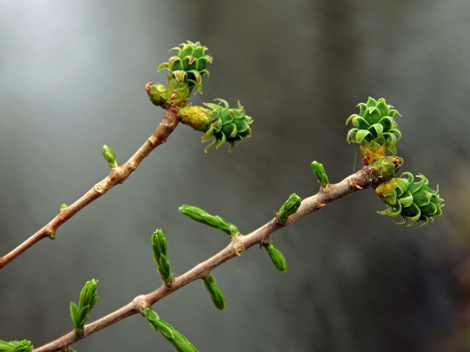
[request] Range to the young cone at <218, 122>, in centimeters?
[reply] It's about 9.7 centimeters away.
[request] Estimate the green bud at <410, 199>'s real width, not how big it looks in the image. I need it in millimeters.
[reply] Something like 9 millimeters.
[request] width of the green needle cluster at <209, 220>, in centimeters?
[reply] My estimate is 0.2 centimeters.
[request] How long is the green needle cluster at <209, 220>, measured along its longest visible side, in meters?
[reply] Roughly 0.012 meters.
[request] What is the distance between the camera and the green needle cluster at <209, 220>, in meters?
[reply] Approximately 0.097 meters.
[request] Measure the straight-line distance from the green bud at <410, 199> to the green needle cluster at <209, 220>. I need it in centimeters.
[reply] I'd say 3.6 centimeters.
